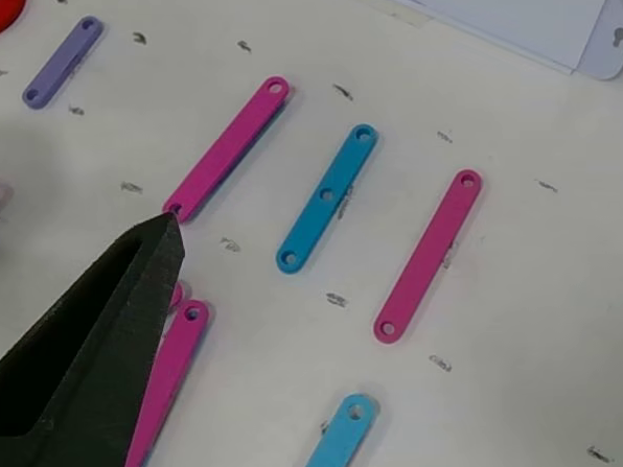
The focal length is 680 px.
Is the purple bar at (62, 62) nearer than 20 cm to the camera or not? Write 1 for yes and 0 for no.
0
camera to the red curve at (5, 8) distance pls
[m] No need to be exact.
0.58 m.
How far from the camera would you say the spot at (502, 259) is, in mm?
424 mm.
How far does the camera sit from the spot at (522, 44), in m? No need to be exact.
0.48 m.
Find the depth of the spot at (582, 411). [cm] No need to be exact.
38 cm.
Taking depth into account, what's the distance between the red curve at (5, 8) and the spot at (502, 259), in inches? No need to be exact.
17 in.
